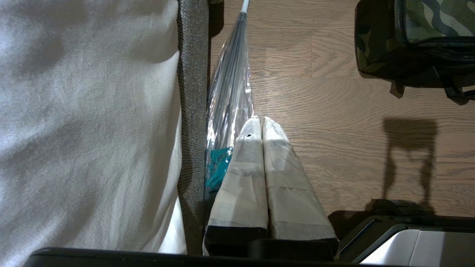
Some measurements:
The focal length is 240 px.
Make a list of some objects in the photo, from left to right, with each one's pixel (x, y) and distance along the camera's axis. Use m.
clear plastic umbrella: [230, 104], 0.583 m
camouflage bag: [431, 43], 0.440 m

